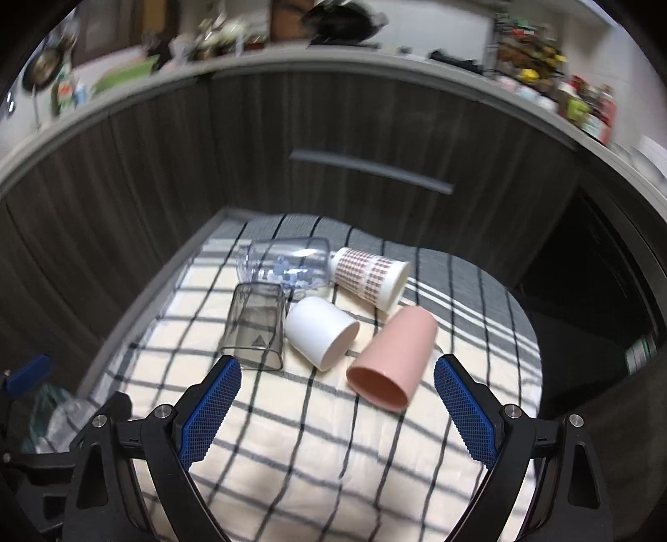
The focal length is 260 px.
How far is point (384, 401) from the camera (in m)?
0.26
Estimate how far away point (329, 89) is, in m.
0.64
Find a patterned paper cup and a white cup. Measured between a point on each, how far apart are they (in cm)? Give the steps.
Patterned paper cup: pixel (378, 279), depth ≈ 30.9 cm
White cup: pixel (323, 332), depth ≈ 25.2 cm
Gap across the image ≈ 8.3 cm
Depth gap = 30.9 - 25.2 = 5.7 cm
Straight-line distance = sqrt(gap across the image^2 + depth gap^2) = sqrt(8.3^2 + 5.7^2) = 10.1 cm
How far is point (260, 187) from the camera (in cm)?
101.3
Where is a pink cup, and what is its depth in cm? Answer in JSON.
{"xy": [387, 373], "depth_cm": 21.8}
